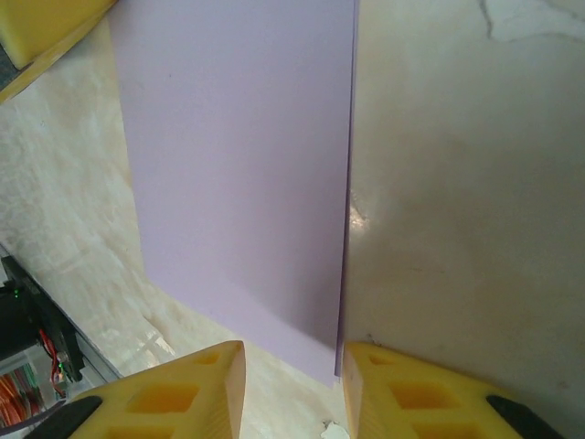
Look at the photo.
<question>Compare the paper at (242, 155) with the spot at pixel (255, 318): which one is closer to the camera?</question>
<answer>paper at (242, 155)</answer>
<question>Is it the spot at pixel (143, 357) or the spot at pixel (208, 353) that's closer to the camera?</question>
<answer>spot at pixel (208, 353)</answer>
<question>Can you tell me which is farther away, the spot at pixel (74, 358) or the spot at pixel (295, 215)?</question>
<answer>spot at pixel (74, 358)</answer>
